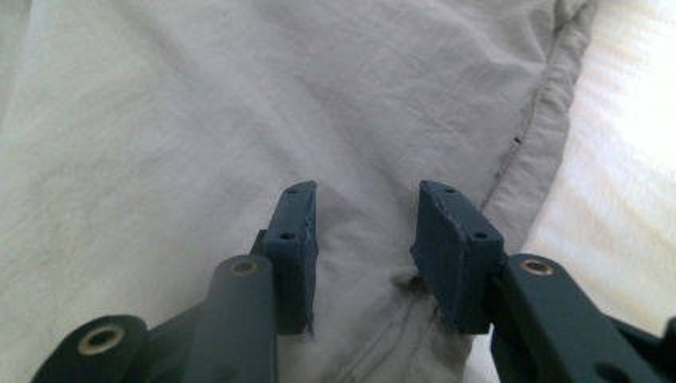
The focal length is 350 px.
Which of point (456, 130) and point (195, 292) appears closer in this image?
point (195, 292)

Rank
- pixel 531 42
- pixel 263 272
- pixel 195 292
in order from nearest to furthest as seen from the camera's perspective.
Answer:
pixel 263 272 → pixel 195 292 → pixel 531 42

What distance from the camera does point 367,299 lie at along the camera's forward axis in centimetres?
9.8

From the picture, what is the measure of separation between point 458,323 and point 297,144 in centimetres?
8.7

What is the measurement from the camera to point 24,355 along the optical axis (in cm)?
10.9

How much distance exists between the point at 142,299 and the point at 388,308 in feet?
0.24

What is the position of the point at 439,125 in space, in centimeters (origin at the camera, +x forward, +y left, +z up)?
(13.9, -4.1, 2.6)

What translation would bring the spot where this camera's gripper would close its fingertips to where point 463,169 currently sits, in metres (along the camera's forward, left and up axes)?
(0.013, -0.037, 0.014)

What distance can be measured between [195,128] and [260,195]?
4.2 cm

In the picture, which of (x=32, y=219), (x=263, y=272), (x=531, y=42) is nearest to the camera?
(x=263, y=272)

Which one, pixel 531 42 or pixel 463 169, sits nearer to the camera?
pixel 463 169

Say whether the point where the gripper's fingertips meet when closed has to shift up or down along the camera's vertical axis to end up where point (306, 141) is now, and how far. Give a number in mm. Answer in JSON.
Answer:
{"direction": "up", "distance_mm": 26}

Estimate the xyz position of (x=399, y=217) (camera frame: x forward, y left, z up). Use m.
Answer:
(0.121, -0.022, -0.009)

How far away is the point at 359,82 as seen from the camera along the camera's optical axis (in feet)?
0.50

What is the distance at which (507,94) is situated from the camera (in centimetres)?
14.0

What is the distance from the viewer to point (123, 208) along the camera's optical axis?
4.62 inches

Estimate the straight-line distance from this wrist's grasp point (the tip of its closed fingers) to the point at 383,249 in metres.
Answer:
0.01

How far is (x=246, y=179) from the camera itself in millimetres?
128

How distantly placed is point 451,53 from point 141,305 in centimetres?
15.7

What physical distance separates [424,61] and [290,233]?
0.386 feet

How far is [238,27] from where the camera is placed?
0.541 ft

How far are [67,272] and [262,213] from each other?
7.5 cm

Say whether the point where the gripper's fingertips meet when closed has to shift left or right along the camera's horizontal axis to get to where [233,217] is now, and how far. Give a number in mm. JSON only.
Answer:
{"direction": "left", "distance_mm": 45}

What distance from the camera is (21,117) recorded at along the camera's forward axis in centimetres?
13.4

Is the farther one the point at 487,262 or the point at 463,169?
the point at 463,169

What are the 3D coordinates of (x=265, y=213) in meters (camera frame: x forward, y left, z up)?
(0.122, 0.025, -0.008)

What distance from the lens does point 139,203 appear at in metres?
0.12
